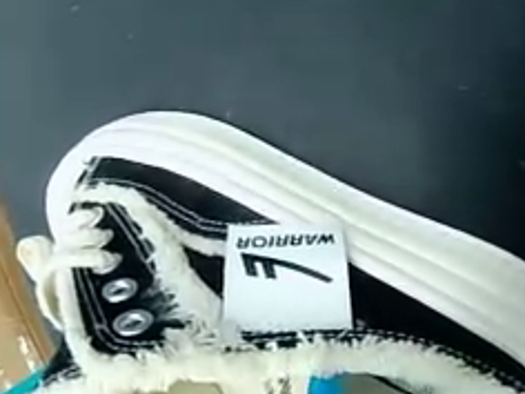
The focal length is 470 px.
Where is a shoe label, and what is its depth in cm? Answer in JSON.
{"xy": [288, 270], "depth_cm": 12.9}
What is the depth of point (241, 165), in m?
0.17
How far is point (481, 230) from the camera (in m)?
0.14
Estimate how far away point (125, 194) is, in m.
0.17
